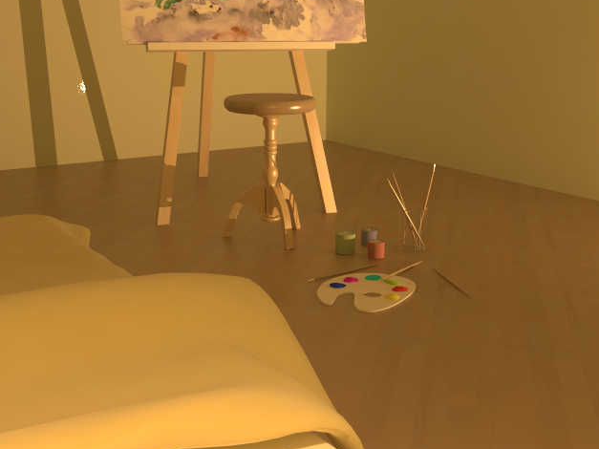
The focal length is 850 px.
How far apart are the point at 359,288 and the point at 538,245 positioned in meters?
0.89

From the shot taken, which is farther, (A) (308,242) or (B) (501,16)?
(B) (501,16)

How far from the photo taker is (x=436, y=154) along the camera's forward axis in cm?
493

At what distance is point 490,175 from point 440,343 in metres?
2.46

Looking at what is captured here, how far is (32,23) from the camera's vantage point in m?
4.62

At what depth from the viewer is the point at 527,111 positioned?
169 inches

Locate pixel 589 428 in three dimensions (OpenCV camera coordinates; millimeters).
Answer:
(624, 438, 1822)

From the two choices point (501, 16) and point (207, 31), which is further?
point (501, 16)

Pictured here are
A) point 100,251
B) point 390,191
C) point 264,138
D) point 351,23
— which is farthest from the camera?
point 264,138

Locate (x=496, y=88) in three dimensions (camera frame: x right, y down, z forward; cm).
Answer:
(104, -72, 447)

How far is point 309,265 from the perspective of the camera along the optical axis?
9.77 feet

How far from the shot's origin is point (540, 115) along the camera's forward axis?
4.24 metres

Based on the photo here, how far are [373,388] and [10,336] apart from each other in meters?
1.10

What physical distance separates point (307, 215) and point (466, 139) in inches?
55.5

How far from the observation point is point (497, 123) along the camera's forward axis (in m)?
4.49

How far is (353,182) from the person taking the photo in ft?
14.4

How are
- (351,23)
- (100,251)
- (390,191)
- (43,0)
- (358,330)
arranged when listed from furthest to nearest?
(43,0)
(390,191)
(351,23)
(100,251)
(358,330)

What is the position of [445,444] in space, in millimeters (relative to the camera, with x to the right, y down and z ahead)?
(302, 455, 1752)

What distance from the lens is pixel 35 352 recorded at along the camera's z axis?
108 cm

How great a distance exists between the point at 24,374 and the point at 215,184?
3.30m

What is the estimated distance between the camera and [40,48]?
184 inches

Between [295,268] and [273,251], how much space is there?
23cm

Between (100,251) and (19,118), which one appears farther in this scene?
(19,118)
